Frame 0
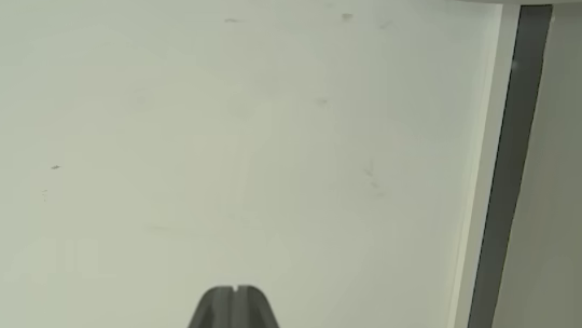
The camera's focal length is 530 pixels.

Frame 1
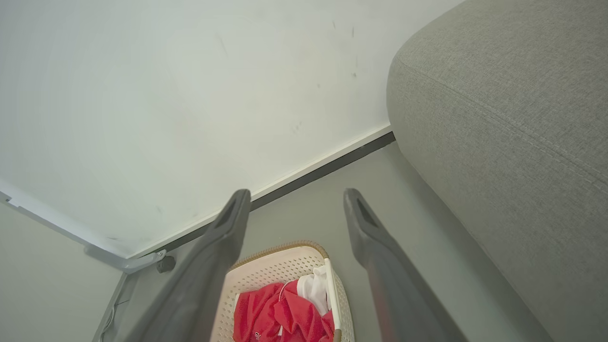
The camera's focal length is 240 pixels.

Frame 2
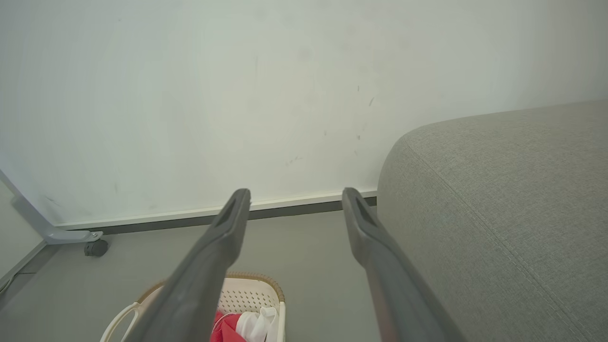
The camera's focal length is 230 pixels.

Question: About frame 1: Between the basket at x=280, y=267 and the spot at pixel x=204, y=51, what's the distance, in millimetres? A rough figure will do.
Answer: 522 mm.

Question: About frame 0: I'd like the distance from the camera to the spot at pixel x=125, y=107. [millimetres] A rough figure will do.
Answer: 620 mm.

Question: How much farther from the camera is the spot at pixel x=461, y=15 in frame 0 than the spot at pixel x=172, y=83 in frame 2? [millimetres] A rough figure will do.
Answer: 104 mm.

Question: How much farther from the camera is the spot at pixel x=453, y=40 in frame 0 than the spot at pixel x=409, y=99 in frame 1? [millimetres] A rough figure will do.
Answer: 286 mm.

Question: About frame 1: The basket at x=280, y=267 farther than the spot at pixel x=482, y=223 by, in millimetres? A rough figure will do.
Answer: 236 mm.

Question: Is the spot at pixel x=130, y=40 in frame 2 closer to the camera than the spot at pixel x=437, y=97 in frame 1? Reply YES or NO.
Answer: NO.

